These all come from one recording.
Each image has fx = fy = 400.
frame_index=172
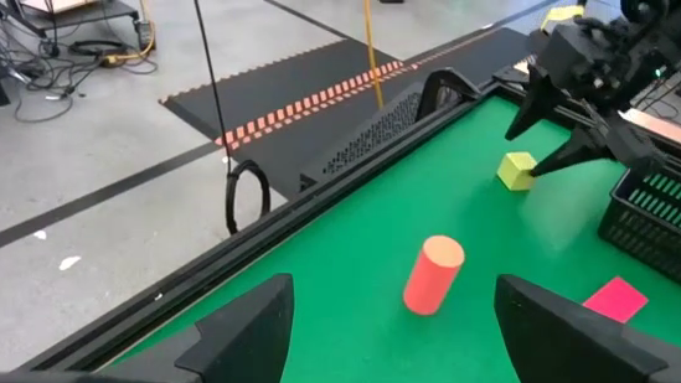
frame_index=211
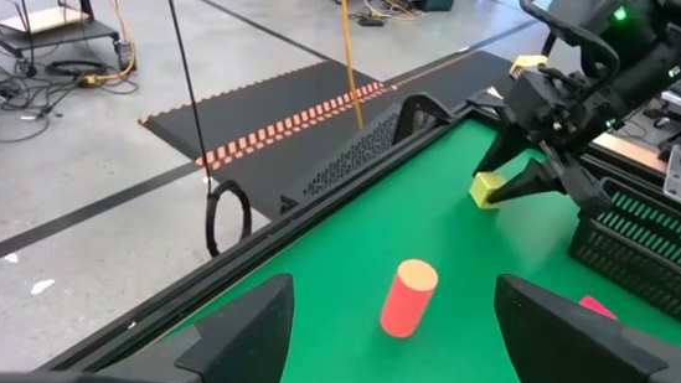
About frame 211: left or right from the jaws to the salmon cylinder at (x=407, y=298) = right
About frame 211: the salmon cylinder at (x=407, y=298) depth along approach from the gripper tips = 15.7 cm
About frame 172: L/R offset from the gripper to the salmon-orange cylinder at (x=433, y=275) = 4.4 cm to the right
